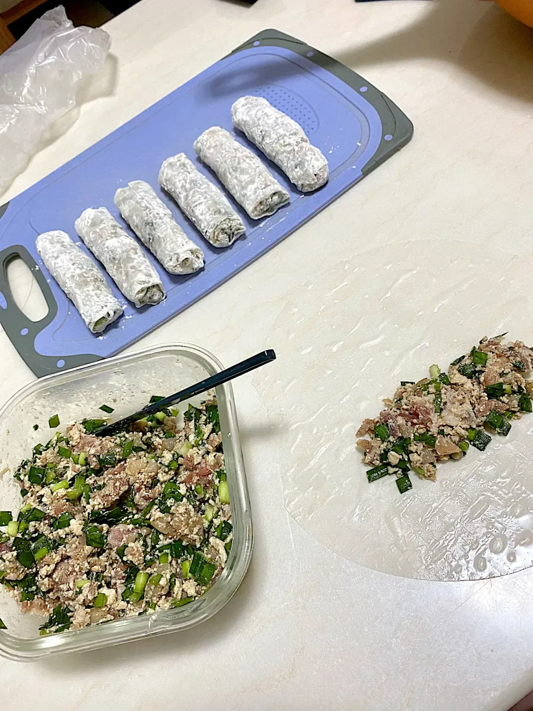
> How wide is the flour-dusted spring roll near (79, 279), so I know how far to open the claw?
Approx. 0.037 metres.
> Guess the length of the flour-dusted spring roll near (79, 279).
Approx. 0.100 metres.
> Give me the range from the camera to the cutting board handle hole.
Approx. 0.705 metres.
